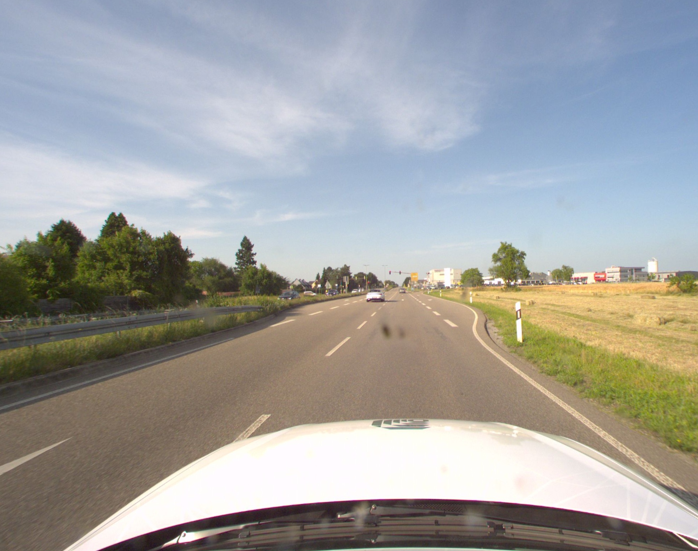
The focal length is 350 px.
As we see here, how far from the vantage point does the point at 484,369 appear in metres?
6.13

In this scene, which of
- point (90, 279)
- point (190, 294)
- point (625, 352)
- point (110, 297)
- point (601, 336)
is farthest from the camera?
point (190, 294)

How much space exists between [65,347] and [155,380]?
2.15m

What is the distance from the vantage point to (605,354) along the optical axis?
282 inches

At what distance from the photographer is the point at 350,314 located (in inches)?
799

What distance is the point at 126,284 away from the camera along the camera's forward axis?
39.4 metres

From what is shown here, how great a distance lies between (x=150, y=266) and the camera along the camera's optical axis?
42.0 meters

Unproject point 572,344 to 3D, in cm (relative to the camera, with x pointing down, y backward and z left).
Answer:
(180, -845, -594)

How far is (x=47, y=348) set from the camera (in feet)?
23.1

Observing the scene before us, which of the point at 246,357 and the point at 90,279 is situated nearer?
the point at 246,357

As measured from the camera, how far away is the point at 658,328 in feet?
36.6

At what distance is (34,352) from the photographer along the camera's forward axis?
6.51m

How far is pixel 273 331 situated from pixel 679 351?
12.0 metres

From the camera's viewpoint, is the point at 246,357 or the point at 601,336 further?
the point at 601,336

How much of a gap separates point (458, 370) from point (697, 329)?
412 inches

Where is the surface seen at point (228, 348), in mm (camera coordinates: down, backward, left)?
(1861, -9366, 2980)

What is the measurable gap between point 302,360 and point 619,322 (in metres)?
14.1

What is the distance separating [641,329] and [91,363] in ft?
52.7

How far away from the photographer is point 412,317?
57.5 feet

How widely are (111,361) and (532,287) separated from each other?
68.2 metres

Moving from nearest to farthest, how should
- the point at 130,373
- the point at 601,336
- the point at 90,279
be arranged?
the point at 130,373 → the point at 601,336 → the point at 90,279

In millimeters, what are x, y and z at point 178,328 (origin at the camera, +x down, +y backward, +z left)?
(1522, -10668, 4739)

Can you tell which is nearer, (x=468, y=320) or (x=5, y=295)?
(x=468, y=320)
